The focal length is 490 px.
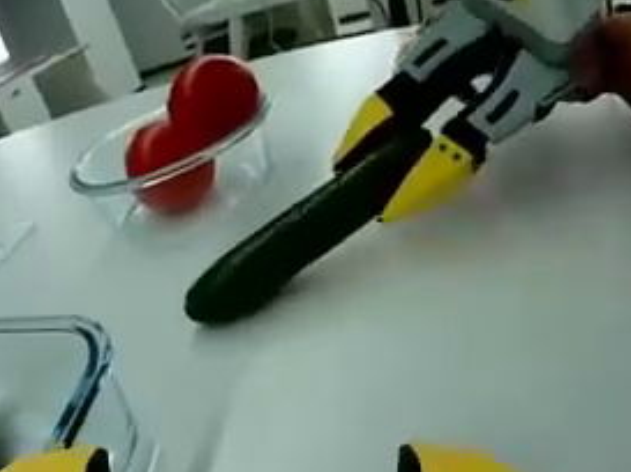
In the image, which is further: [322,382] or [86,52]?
[86,52]

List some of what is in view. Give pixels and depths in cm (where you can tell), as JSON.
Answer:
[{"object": "white table", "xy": [583, 320], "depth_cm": 19.5}, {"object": "clear rectangular container", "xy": [40, 327]}, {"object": "glass bowl", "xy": [102, 177]}, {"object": "cucumber", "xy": [294, 246], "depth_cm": 25.7}]

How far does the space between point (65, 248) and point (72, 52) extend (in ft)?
11.12

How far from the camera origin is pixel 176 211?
1.239 feet

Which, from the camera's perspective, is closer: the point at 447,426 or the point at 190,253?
the point at 447,426

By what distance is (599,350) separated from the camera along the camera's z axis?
17.9 centimetres

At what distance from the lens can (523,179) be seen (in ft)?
0.96

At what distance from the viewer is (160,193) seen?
351 mm

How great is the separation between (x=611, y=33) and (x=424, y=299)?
0.711 feet

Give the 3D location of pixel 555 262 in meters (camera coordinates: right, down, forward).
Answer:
(0.124, 0.015, 0.229)

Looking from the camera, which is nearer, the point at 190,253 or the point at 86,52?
the point at 190,253

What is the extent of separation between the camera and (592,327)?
0.19 metres

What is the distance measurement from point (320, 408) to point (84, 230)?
0.30m

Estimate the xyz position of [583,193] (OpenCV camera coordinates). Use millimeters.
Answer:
(164, -23, 265)

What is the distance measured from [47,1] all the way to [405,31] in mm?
3716

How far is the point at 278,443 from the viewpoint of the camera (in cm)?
18.9

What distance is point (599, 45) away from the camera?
254 millimetres

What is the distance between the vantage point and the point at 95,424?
21.4 cm
